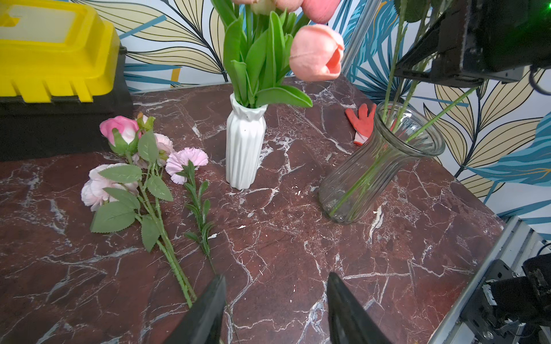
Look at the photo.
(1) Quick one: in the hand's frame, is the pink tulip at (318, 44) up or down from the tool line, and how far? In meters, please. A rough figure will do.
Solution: It's 0.10 m up.
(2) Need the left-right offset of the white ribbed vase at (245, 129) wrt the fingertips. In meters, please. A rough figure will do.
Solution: 0.04 m to the left.
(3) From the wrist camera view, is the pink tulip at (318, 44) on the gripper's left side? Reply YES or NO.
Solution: NO
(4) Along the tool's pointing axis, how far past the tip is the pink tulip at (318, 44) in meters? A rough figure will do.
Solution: Approx. 0.09 m.
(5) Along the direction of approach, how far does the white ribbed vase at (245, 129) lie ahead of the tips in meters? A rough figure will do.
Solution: Approx. 0.21 m.
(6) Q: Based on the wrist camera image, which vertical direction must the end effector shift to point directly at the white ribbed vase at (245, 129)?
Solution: Looks like up.
